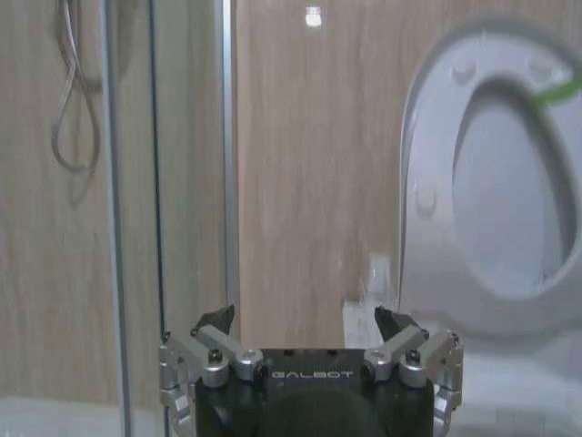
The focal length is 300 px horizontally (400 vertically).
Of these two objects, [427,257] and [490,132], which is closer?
[427,257]

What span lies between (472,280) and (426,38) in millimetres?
569

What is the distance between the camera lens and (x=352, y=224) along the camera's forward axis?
0.854 m

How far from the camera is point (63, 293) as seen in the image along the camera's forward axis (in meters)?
0.975

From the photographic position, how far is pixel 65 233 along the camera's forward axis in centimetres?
96.4

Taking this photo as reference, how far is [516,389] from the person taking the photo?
1.495ft

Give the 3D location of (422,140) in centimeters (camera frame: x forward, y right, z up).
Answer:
(54.7, 24.2, 11.5)

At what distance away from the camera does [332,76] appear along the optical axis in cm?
85.2

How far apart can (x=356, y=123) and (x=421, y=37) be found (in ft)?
0.805

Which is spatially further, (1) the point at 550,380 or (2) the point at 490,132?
(2) the point at 490,132

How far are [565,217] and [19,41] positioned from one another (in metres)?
1.479

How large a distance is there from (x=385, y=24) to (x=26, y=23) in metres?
1.103

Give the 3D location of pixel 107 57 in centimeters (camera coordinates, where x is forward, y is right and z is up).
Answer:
(42.9, -26.7, 18.0)

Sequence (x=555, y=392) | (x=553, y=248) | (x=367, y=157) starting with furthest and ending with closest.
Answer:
(x=367, y=157)
(x=553, y=248)
(x=555, y=392)

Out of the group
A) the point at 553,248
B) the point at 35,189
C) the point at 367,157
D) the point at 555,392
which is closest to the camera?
the point at 555,392

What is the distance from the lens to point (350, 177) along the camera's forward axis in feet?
2.799

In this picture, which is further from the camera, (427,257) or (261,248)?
(261,248)

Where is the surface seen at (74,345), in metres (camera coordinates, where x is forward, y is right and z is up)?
(0.987, -0.726, -0.306)

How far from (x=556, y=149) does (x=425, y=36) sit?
41.8 cm

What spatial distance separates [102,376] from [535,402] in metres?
1.160

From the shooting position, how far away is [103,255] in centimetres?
95.4

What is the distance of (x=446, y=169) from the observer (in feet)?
1.708

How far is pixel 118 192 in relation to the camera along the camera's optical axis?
1.472 ft
